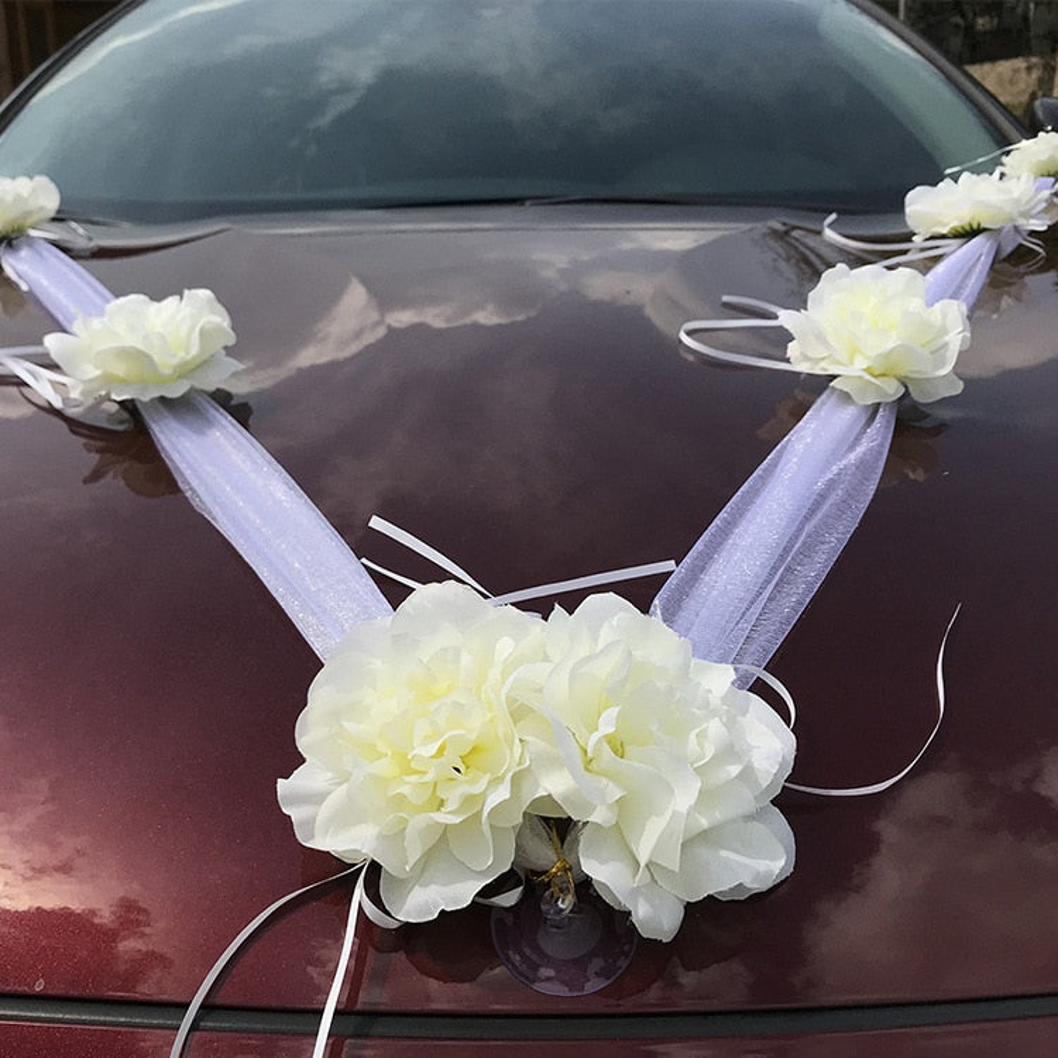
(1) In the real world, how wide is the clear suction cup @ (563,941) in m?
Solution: 0.048
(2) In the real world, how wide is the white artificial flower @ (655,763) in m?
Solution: 0.111
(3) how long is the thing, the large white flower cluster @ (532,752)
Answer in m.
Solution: 0.161
